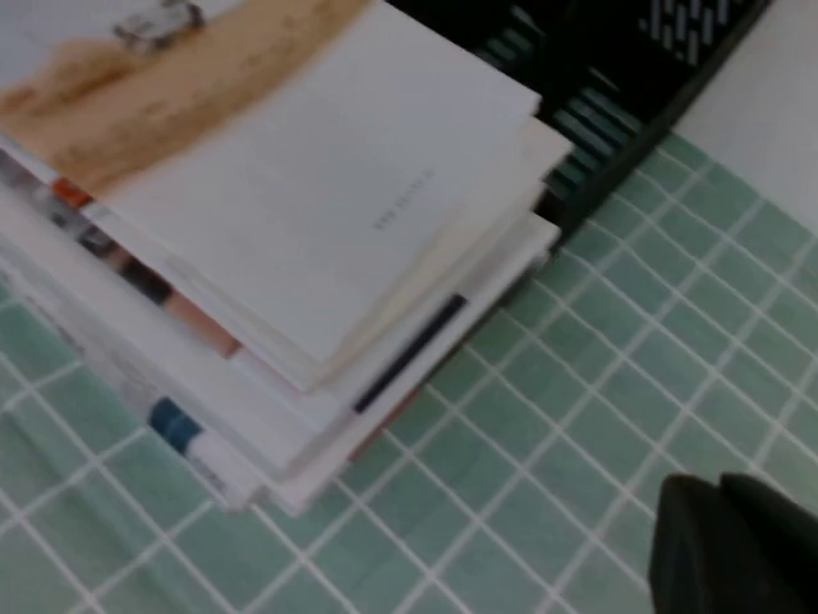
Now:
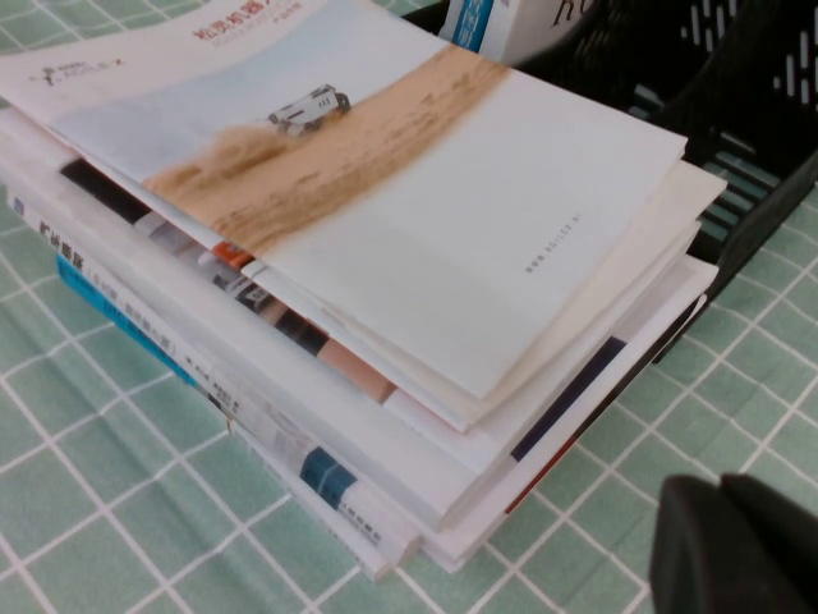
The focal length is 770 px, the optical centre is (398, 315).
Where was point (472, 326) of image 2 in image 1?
[320, 286]
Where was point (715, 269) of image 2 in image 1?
[556, 228]
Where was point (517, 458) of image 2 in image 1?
[359, 411]
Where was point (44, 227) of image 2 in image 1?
out of view
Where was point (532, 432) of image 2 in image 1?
[370, 387]
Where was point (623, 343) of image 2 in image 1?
[465, 300]
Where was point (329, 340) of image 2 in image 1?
[174, 293]
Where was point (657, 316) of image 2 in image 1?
[501, 275]
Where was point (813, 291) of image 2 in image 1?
[654, 239]
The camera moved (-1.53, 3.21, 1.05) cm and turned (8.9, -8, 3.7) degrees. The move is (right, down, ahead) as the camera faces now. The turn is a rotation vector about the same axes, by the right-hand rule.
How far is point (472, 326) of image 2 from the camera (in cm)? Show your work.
Match in image 1: (320, 286)
Lens distortion: small
With the camera's turn undone = (320, 286) rotated by (-8.9, 8, -3.7) degrees = (430, 408)
Shift in y = 408 - 326 = 82 px
Pixels from centre = 408 - 315 = 93 px
Depth = (focal length × move down - pixels from centre × move ahead) / shift = (770 × 3.21 - 93 × 1.05) / 82 = (2471.7 - 97.65) / 82 = 2374.05 / 82 = 29.0 cm
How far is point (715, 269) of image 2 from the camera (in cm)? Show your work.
Match in image 1: (556, 228)
Lens distortion: small
With the camera's turn undone = (556, 228) rotated by (-8.9, 8, -3.7) degrees = (668, 333)
Shift in y = 333 - 269 = 64 px
Pixels from centre = 333 - 315 = 18 px
Depth = (focal length × move down - pixels from centre × move ahead) / shift = (770 × 3.21 - 18 × 1.05) / 64 = (2471.7 - 18.9) / 64 = 2452.8 / 64 = 38.3 cm
